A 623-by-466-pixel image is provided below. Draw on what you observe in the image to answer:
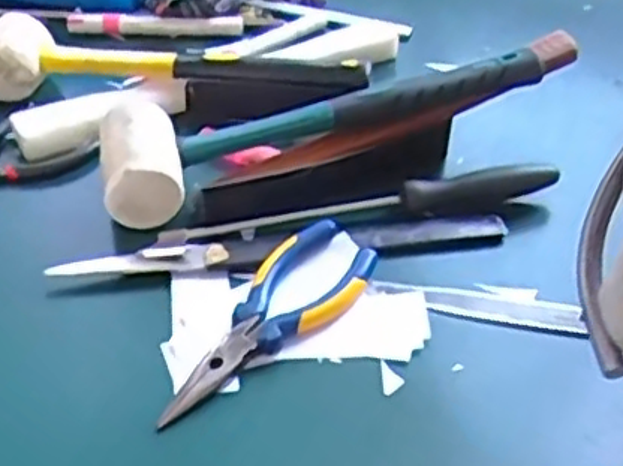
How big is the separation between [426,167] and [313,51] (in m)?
0.166

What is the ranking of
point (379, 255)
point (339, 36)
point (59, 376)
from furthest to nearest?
point (339, 36) > point (379, 255) > point (59, 376)

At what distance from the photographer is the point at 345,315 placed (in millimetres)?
477

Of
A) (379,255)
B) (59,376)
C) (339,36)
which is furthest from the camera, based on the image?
(339,36)

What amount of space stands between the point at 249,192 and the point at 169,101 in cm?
12.8

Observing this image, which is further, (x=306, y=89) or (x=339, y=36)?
(x=339, y=36)

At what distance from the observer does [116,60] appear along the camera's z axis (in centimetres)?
62.4

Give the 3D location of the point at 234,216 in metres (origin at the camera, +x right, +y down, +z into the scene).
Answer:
(-0.047, -0.010, 0.534)

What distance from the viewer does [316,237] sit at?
1.673 ft

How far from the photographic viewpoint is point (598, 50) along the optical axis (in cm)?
76.6

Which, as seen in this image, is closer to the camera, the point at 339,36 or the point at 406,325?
the point at 406,325

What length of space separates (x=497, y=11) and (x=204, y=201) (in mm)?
425

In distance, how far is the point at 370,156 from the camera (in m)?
0.575

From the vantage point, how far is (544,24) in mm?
805

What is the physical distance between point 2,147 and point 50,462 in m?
0.270

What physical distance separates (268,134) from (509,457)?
0.251m

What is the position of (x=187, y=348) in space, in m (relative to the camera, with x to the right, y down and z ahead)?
(-0.065, 0.061, 0.462)

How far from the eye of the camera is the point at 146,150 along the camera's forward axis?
0.525m

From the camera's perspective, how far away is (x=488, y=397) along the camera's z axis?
1.467ft

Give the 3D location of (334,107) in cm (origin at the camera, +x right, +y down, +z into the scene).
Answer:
(1.5, -7.9, 55.0)

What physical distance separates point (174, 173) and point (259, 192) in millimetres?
53

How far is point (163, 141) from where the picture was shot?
1.759 ft

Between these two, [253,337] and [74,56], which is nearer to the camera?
[253,337]
